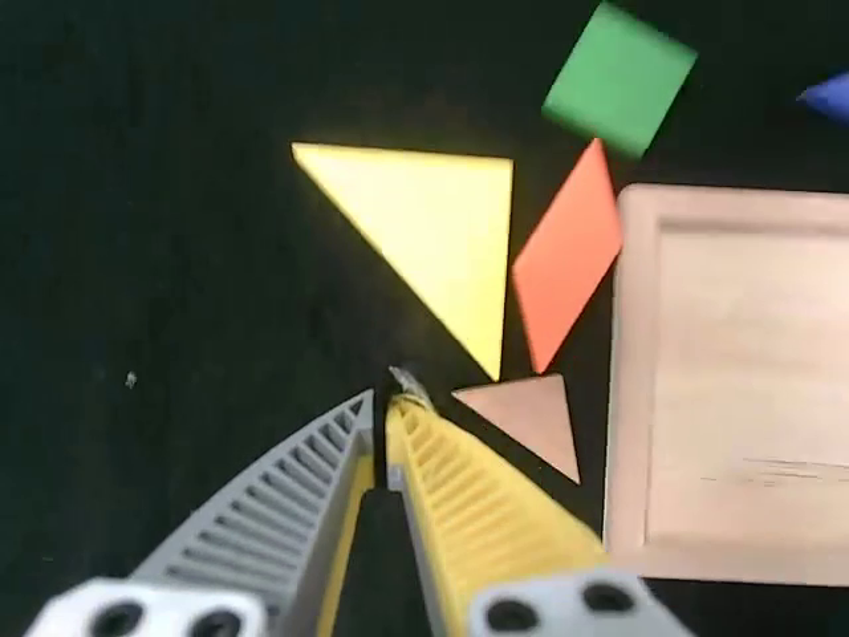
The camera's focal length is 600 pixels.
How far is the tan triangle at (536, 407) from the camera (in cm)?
18.5
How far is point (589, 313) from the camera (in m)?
0.19
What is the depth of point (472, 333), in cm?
18.2
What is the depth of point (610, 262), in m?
0.18
